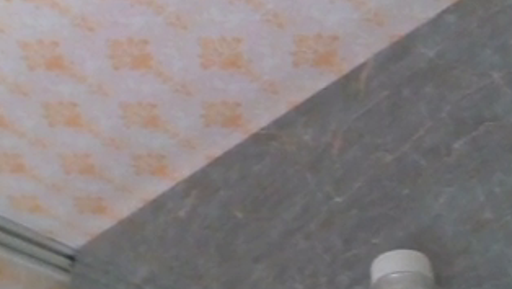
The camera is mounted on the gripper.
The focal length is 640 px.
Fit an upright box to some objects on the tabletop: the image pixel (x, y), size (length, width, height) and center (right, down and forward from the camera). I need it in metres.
clear bottle white cap: [387, 263], [0.036, 0.013, 0.043], [0.102, 0.087, 0.425] m

